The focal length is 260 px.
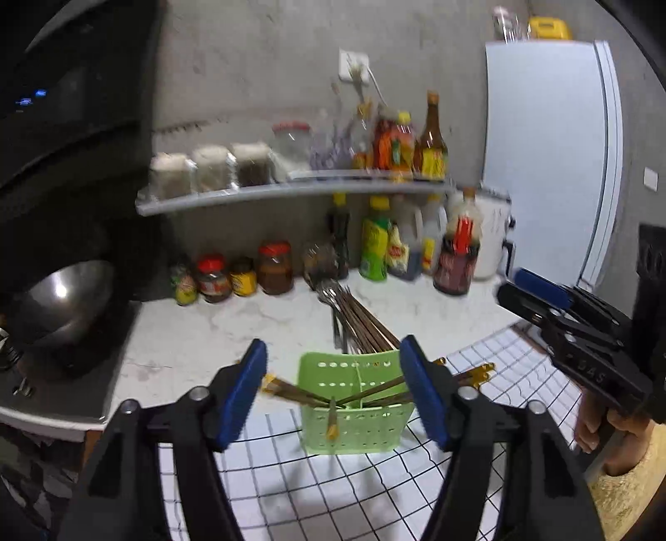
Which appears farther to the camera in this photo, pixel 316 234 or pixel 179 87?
pixel 316 234

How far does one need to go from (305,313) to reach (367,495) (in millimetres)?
427

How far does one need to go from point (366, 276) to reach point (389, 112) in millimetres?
470

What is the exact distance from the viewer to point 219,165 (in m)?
0.46

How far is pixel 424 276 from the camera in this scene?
30.35 inches

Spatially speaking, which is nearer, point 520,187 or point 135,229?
point 135,229

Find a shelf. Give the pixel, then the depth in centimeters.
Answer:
(291, 192), 50.1 centimeters

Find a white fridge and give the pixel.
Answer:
[549, 158]

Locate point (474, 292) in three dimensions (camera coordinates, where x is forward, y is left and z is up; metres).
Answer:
(0.691, -0.429, -0.036)

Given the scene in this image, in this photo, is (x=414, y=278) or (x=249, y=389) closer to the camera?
(x=249, y=389)

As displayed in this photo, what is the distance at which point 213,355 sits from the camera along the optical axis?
45.9cm

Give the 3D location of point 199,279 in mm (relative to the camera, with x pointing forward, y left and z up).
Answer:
(588, 336, 3)

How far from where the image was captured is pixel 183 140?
18.43 inches

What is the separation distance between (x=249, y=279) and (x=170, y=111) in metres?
0.49

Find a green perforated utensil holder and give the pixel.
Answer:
(354, 409)

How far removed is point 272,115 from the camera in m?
0.52

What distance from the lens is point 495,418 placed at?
0.211 feet

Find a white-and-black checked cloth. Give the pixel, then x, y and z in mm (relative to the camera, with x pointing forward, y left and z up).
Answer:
[333, 490], at (242, -1, -264)

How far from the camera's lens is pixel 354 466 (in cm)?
27.6

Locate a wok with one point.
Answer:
[58, 300]

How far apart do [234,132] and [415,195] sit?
0.53 metres

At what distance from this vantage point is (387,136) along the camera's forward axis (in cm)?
57.5
